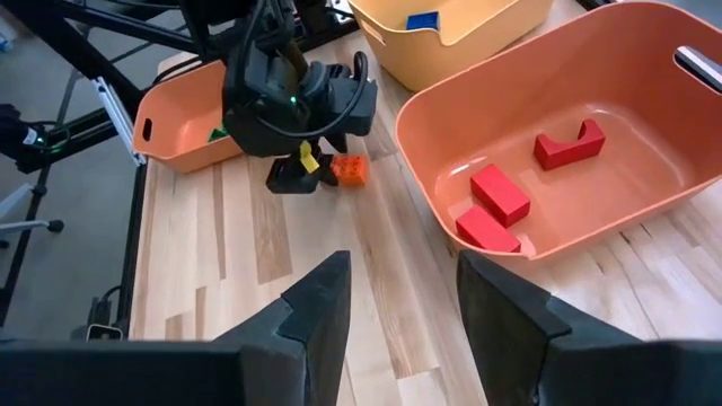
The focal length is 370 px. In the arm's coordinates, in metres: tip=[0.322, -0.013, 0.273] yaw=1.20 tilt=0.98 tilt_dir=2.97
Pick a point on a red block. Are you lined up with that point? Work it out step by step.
Red block: at (555, 153)
Spot straight below the gripper: (464, 388)
Gap right in the picture: about 0.130 m
Gap up in the picture: about 0.215 m
Picture right, in the arm's axes = (cos(yaw), sin(yaw)) = (cos(1.20), sin(1.20)) = (0.362, 0.932)
Picture up, in the arm's axes = (-sin(yaw), cos(yaw)) = (-0.932, 0.362)
Move = gap right * picture right + gap up * picture up = 0.130 * (0.362, 0.932) + 0.215 * (-0.932, 0.362) = (-0.153, 0.199) m
New position = tip + move = (0.322, -0.013) + (-0.153, 0.199) = (0.169, 0.186) m
Distance to move = sqrt((-0.153)^2 + 0.199^2) = 0.251 m
Lined up (within 0.02 m)? 0.251 >= 0.02, so no
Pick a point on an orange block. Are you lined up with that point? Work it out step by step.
Orange block: at (350, 168)
Spot straight below the gripper: (464, 388)
Gap right in the picture: about -0.100 m
Gap up in the picture: about 0.248 m
Picture right, in the arm's axes = (cos(yaw), sin(yaw)) = (cos(1.20), sin(1.20)) = (0.362, 0.932)
Picture up, in the arm's axes = (-sin(yaw), cos(yaw)) = (-0.932, 0.362)
Move = gap right * picture right + gap up * picture up = -0.100 * (0.362, 0.932) + 0.248 * (-0.932, 0.362) = (-0.267, -0.003) m
New position = tip + move = (0.322, -0.013) + (-0.267, -0.003) = (0.055, -0.016) m
Distance to move = sqrt((-0.267)^2 + (-0.003)^2) = 0.267 m
Lined up (within 0.02 m)? 0.267 >= 0.02, so no
